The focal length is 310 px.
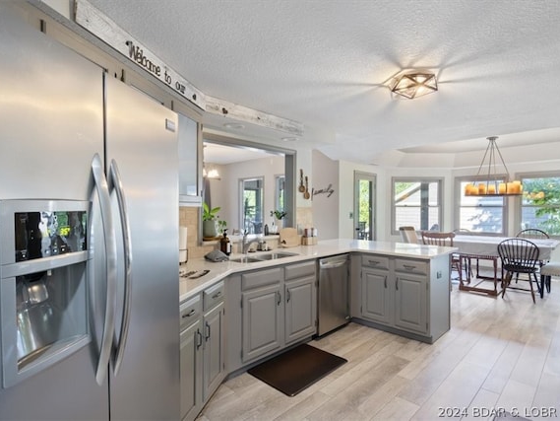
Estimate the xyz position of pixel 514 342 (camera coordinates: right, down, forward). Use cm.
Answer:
(240, 135, 320)

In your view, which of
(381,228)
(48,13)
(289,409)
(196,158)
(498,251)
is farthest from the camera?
(381,228)

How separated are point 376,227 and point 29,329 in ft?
22.0

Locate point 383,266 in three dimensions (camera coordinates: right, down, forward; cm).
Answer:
(115, 63, 346)

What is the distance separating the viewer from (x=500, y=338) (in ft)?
10.8

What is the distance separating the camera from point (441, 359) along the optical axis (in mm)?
2857

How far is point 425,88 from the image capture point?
240 cm

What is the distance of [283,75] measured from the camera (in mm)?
2298

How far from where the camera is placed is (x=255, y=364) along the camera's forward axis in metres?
2.69

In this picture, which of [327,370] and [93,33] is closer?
[93,33]

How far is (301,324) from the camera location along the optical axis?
304cm

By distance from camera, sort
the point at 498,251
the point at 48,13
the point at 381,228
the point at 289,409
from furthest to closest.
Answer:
the point at 381,228 > the point at 498,251 > the point at 289,409 > the point at 48,13

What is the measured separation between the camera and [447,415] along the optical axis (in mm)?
2091

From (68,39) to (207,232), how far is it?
79.8 inches

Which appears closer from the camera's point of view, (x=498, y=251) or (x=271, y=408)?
(x=271, y=408)

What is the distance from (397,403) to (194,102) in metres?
2.74

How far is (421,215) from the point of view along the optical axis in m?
7.47

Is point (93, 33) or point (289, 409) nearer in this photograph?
point (93, 33)

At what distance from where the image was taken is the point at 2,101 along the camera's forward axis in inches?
27.5

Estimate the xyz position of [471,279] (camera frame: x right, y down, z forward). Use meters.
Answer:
(3.70, 1.33, 5.99)

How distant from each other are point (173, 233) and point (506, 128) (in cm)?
419

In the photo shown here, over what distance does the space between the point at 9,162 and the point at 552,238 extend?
26.7 ft

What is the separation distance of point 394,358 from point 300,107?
254 cm
